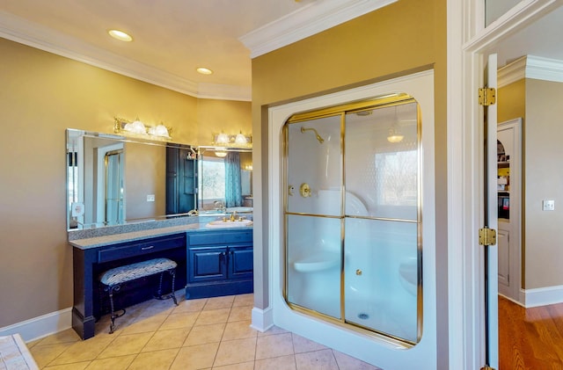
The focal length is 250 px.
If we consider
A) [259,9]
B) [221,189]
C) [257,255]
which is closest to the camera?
[259,9]

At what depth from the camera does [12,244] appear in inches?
80.7

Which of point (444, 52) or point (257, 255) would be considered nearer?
point (444, 52)

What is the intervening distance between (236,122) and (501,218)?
3638 mm

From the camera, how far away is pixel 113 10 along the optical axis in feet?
6.25

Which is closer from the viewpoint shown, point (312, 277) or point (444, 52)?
point (444, 52)

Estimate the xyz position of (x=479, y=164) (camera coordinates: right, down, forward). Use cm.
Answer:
(103, -10, 128)

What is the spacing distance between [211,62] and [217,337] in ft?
9.11

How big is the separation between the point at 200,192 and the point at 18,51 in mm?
2103

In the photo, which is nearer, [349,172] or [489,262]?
[489,262]

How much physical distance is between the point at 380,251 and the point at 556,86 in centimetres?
272

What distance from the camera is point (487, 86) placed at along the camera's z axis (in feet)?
4.28

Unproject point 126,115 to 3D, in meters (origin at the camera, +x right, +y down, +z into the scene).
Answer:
(-1.74, -0.78, 2.76)

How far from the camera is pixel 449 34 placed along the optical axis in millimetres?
1346

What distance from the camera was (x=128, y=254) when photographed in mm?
2398

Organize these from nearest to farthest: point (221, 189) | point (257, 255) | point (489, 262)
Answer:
point (489, 262) → point (257, 255) → point (221, 189)

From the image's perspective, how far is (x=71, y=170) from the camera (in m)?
2.37

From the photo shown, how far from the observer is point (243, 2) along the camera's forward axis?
181 cm

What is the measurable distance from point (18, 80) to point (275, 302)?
2.95m

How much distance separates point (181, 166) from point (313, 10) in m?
2.34

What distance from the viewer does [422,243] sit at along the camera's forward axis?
161 centimetres

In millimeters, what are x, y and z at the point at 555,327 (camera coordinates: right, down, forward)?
(2534, 1318, 2275)

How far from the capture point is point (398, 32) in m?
1.56
